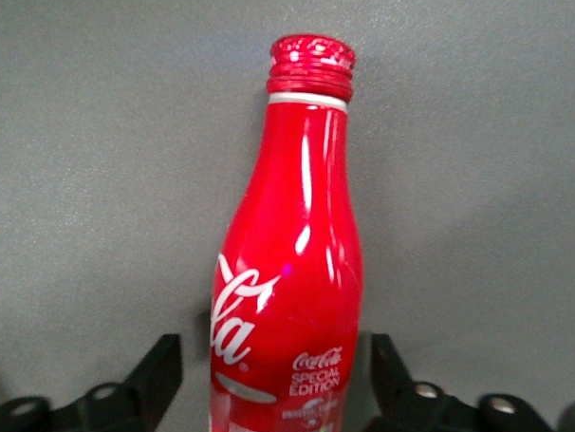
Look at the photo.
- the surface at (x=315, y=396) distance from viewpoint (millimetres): 109
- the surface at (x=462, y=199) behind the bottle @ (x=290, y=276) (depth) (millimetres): 49
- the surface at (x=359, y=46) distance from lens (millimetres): 145
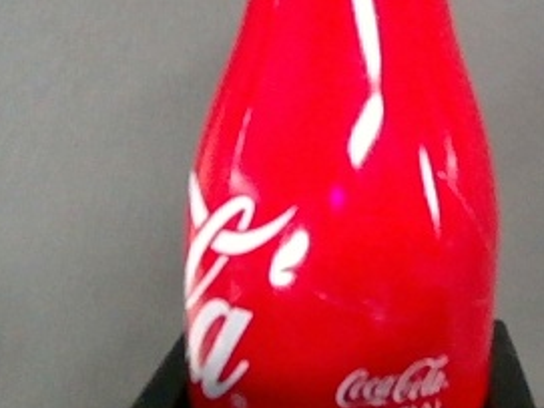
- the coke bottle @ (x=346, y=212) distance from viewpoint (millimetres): 104
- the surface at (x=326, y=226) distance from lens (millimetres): 105
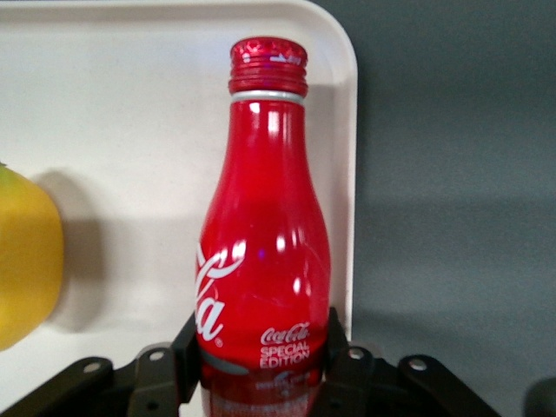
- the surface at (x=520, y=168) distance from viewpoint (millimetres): 163
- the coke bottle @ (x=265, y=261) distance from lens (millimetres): 104
